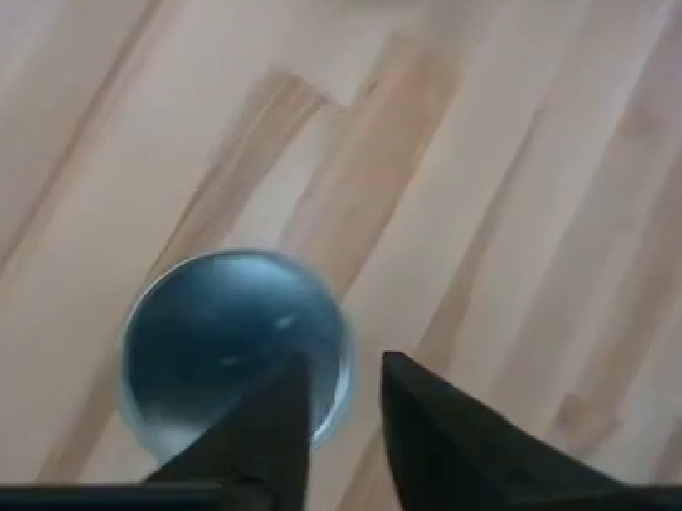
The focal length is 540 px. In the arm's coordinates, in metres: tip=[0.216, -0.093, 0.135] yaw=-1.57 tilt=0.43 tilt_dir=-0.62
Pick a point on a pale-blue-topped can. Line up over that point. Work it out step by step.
Pale-blue-topped can: pixel (236, 342)
Going straight down, the gripper lands at: (292, 346)
Gap right in the picture ≈ -0.016 m
Gap up in the picture ≈ 0.001 m
Picture right, in the arm's axes = (cos(yaw), sin(yaw)) = (cos(-1.57), sin(-1.57)) = (0.001, -1.000)
Picture up, in the arm's axes = (-sin(yaw), cos(yaw)) = (1.000, 0.001)
Move = gap right × picture right + gap up × picture up = -0.016 × (0.001, -1.000) + 0.001 × (1.000, 0.001) = (0.001, 0.016) m
Goal = tip + move = (0.216, -0.093) + (0.001, 0.016) = (0.217, -0.077) m
Length of the move = √(0.001² + 0.016²) = 0.016 m
Lined up before the move (within 0.02 m)? 0.016 < 0.02, so yes
